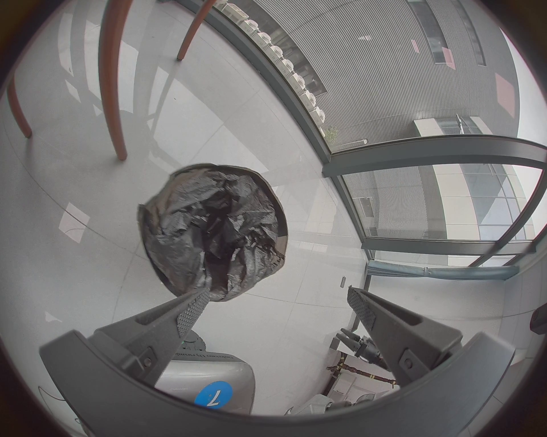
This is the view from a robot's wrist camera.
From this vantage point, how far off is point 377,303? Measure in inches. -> 2.5 inches
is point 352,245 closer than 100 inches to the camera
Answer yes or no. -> yes
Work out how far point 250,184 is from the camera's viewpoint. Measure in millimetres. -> 226 millimetres
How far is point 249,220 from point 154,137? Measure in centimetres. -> 37.6 centimetres
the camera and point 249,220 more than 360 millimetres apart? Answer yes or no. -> no
